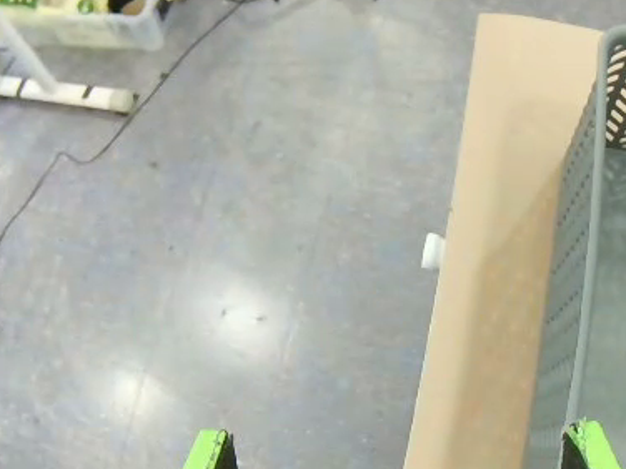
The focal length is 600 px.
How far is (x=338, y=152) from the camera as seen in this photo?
1432 mm

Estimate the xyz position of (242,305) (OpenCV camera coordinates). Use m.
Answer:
(-0.158, 0.156, 1.331)

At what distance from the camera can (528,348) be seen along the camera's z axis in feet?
1.230

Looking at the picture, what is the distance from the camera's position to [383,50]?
151.6cm

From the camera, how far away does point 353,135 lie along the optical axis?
56.82 inches

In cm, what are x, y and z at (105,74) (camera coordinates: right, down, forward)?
(-60.3, -45.9, 164.0)

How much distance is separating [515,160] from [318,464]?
929mm

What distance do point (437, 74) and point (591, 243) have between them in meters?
1.284

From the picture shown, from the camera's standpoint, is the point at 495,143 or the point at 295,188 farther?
the point at 295,188

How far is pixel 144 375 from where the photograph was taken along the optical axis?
130.8 cm

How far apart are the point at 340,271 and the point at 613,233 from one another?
0.951 m

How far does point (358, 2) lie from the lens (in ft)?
5.185

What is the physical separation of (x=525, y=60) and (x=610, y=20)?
128.4 cm

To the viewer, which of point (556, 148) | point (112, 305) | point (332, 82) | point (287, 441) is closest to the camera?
point (556, 148)

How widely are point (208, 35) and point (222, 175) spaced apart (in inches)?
17.55

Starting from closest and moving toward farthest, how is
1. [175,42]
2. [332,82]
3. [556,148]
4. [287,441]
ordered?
[556,148] < [287,441] < [332,82] < [175,42]

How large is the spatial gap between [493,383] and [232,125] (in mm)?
1234

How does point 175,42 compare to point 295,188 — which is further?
point 175,42

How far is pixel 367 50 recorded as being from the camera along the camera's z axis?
1.523m

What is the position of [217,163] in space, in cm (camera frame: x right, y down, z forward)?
(-23.7, -17.3, 147.3)

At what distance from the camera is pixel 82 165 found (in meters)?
1.545

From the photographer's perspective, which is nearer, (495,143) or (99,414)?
(495,143)

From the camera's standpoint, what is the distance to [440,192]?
4.461 ft
